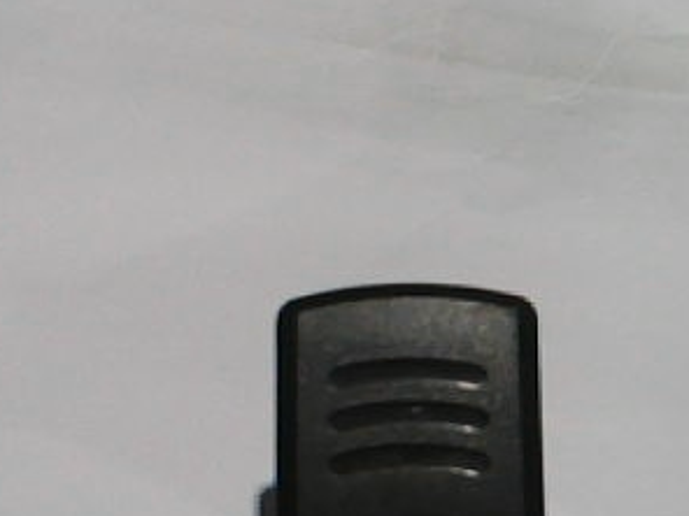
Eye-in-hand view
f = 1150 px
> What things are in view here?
A black plastic-looking piece and a plain light grey surface.
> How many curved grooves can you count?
There are three curved grooves.
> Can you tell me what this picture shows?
A dark, ridged piece with a rounded top, possibly the tip of a gripper, sticks up from the bottom edge in front of a plain pale grey surface.
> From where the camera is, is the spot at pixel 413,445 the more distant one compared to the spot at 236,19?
nope
